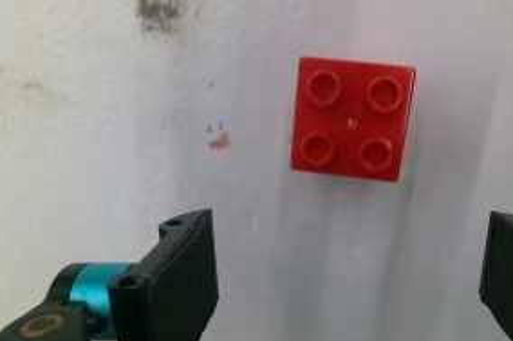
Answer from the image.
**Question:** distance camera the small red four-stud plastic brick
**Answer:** 10.6 centimeters

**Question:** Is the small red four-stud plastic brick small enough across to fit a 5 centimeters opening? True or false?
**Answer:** true

